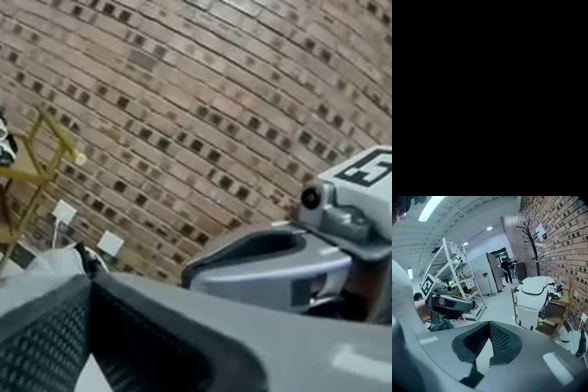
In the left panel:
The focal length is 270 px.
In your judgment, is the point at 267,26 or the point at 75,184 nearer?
the point at 267,26

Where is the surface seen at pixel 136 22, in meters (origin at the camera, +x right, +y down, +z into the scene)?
(-0.185, -0.654, 0.900)

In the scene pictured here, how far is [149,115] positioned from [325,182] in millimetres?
878

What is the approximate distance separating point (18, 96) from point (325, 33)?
127.8 cm

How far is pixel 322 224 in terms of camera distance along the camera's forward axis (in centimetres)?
21.7

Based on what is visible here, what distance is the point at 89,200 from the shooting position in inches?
42.91

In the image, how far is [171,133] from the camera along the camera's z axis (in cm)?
103.4

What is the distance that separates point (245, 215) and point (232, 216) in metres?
0.050

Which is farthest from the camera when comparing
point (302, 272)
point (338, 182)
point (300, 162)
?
point (300, 162)

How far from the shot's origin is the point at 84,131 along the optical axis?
3.291 ft

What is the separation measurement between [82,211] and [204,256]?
3.343 feet

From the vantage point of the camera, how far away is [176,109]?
1011 mm

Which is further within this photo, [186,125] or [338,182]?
[186,125]

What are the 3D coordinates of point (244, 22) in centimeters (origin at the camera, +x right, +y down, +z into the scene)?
(21.8, -62.5, 94.1)

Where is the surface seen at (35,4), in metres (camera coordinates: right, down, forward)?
(-0.613, -0.800, 0.820)

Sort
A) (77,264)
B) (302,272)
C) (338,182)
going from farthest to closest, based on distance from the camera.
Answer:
1. (77,264)
2. (338,182)
3. (302,272)

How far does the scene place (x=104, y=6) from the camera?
2.838ft

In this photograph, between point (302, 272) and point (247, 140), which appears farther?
point (247, 140)

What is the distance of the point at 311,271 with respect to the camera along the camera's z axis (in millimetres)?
173

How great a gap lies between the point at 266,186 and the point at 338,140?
1.110 feet

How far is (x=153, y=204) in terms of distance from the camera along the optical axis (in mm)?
1111

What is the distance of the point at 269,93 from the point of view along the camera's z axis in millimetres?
1024

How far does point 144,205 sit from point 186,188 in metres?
0.182
